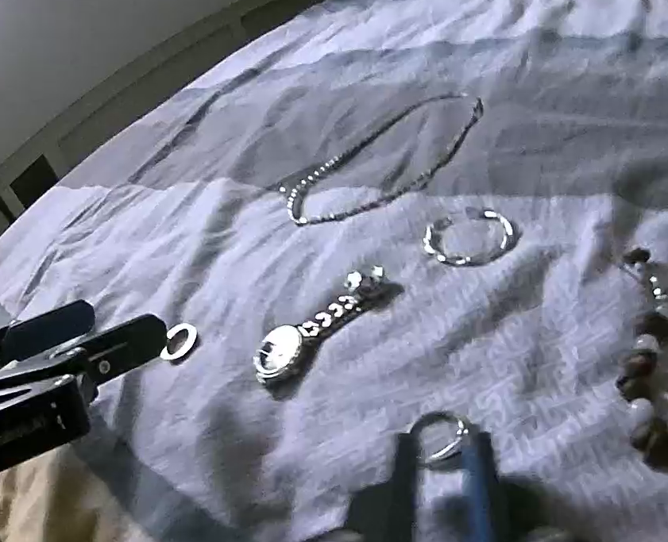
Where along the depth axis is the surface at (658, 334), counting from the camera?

13 cm.

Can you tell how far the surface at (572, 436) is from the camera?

12 cm.

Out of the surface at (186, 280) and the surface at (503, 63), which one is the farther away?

The surface at (503, 63).

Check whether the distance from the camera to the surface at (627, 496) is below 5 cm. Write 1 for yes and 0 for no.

0

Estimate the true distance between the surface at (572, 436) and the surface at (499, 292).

7 cm.

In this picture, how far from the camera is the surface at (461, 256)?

19 cm.

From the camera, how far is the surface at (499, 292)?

17 cm.

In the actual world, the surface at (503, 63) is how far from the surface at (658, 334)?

29 cm.

